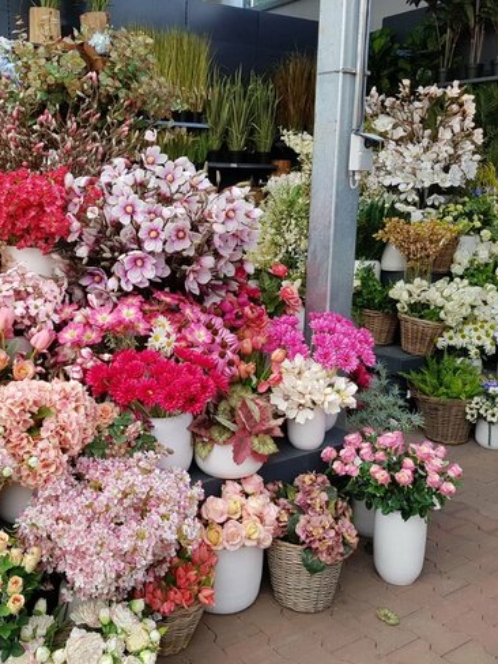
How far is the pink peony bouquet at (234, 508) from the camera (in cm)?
243.4
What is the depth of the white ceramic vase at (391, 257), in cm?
484.0
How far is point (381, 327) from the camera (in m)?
4.754
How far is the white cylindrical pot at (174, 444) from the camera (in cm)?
242.2
